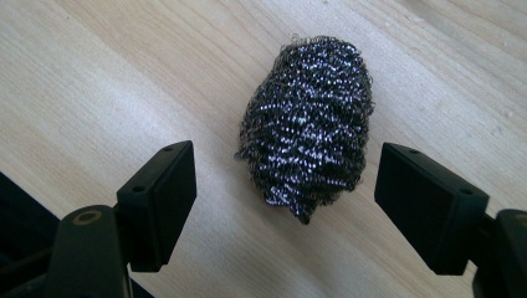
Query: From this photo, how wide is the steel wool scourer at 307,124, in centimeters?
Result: 4.6
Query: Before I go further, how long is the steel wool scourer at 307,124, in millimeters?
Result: 67
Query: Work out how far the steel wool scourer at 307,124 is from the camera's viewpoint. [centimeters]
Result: 9.1
